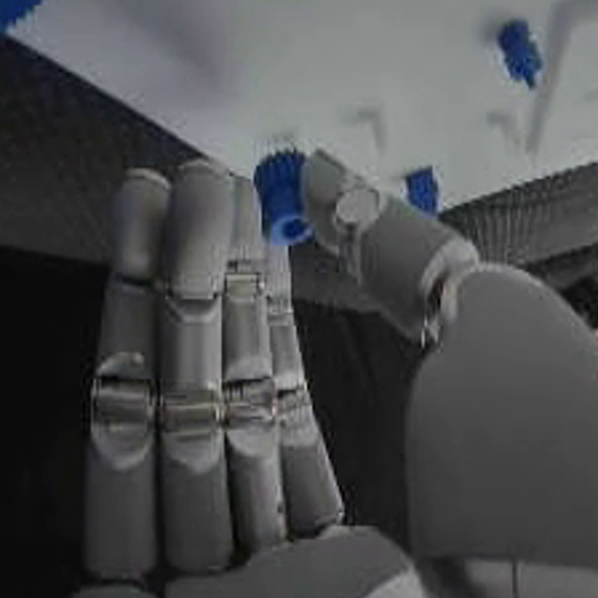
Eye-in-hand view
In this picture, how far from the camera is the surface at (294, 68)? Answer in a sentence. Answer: The surface at (294, 68) has a depth from the camera of 12.8 cm.
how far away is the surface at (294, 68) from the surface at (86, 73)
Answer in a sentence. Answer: The 3D distance between the surface at (86, 73) and the surface at (294, 68) comes to 7.6 cm.
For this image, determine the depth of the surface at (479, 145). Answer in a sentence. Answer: The depth of the surface at (479, 145) is 19.3 cm.
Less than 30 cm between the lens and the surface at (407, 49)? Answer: yes
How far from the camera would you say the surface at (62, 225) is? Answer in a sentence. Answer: In this image, the depth of the surface at (62, 225) is roughly 19.6 cm.
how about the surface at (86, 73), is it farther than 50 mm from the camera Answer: yes
